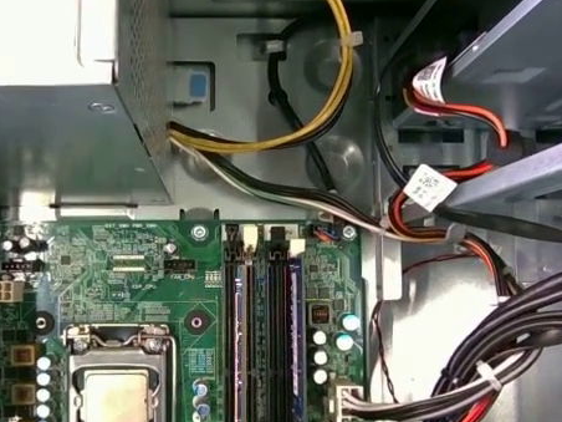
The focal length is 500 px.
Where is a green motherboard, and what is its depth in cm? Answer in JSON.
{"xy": [21, 355], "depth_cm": 23.1}
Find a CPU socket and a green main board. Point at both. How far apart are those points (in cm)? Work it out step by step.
CPU socket: at (121, 386), depth ~ 23.0 cm
Green main board: at (93, 280), depth ~ 23.9 cm
Offset in the image plane ~ 5.1 cm
Depth offset = 23.9 - 23.0 = 0.9 cm
Total distance = sqrt(offset in the image plane**2 + depth offset**2) = sqrt(5.1**2 + 0.9**2) = 5.2 cm
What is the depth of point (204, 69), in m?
0.256
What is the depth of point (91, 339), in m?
0.234
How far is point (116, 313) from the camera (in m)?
0.238
